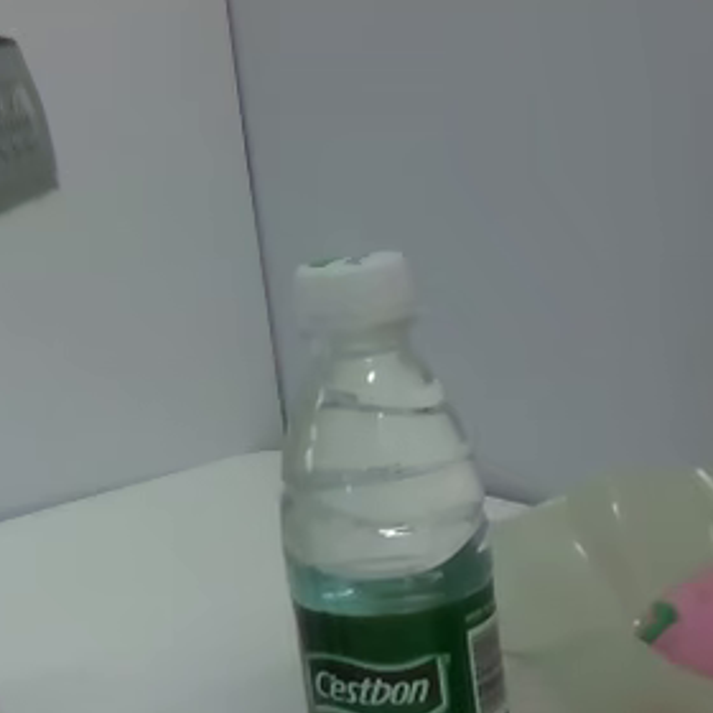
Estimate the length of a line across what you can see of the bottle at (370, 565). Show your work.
Physical span ≈ 5.7 cm
Opposite edges: (288, 575), (487, 551)
Span in the image = √((487 - 288)² + (575 - 551)²) = 200 px
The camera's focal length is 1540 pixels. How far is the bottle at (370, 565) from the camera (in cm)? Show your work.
Distance = focal length × physical span / span in the image = 1540 × 5.7 / 200 = 43.9 cm
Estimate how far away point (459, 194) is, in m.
0.771
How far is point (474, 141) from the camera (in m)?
0.750
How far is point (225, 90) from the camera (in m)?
0.939
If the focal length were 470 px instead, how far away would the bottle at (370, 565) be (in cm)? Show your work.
Distance = focal length × physical span / span in the image = 470 × 5.7 / 200 = 13.4 cm
